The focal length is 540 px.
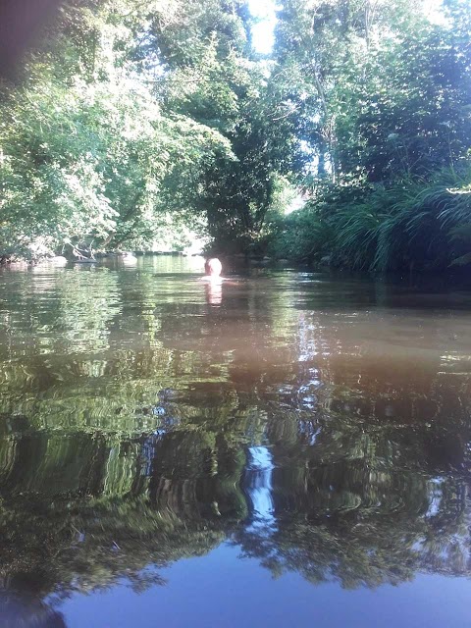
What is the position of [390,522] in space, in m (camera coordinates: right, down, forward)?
(0.48, 0.65, 1.68)

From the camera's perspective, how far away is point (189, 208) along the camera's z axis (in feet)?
86.8

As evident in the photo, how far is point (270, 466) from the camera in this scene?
6.81ft

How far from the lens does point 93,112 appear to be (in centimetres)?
1330

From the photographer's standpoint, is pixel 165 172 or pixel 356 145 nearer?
pixel 356 145

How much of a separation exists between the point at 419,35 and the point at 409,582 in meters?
16.1

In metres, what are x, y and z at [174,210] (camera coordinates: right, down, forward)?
(-3.09, -5.21, 27.11)

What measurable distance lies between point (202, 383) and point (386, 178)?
1480 cm

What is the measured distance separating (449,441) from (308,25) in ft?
76.4

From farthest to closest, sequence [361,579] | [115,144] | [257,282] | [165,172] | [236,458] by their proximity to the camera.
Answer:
[165,172] → [115,144] → [257,282] → [236,458] → [361,579]

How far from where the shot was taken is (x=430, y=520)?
1.69 meters

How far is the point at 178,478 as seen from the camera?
77.8 inches

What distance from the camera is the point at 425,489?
6.23ft

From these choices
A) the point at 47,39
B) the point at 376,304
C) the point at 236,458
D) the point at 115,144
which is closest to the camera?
the point at 236,458

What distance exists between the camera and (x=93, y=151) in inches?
528

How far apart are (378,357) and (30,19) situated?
6.66 m

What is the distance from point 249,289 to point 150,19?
43.0 feet

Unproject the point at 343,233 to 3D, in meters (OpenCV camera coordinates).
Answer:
(3.04, -2.27, 15.09)

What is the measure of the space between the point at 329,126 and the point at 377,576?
22.3 m

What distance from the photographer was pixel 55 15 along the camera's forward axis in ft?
26.8

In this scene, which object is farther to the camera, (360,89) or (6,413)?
(360,89)

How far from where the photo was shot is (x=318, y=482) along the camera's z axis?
1949 millimetres

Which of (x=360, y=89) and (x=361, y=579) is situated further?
(x=360, y=89)
